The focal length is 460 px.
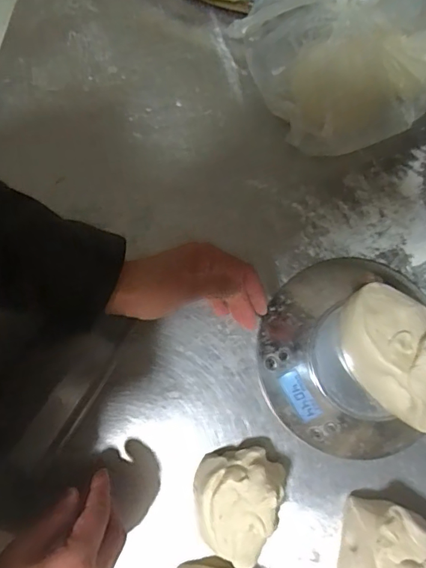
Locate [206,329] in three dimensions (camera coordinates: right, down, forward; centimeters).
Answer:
(-0.6, 4.6, 48.2)

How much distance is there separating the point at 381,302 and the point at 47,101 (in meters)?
0.423

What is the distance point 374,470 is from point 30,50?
1.929 feet

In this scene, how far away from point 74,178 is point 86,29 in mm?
183

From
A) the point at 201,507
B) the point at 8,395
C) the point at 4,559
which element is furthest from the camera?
the point at 8,395

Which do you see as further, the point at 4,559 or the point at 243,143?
the point at 243,143

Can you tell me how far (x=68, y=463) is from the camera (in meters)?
0.461

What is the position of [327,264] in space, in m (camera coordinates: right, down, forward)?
(0.123, -0.021, 0.494)

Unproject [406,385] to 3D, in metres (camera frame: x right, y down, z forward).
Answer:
(0.158, 0.082, 0.378)

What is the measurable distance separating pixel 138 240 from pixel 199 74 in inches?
8.25

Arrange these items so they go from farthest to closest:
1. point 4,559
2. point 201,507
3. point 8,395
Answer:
point 8,395, point 201,507, point 4,559

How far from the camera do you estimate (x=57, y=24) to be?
528 millimetres

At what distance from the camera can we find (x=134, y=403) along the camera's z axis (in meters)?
0.476

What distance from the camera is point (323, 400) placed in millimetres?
436

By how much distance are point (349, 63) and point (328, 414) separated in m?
0.352

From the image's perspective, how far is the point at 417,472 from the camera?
460 millimetres

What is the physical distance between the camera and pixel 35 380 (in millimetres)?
482

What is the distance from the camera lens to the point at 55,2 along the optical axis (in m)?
0.531

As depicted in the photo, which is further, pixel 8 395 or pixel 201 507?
pixel 8 395

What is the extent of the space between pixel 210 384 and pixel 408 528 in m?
0.212

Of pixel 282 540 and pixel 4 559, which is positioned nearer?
pixel 4 559

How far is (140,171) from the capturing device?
50.6 centimetres

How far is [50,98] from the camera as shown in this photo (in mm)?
523
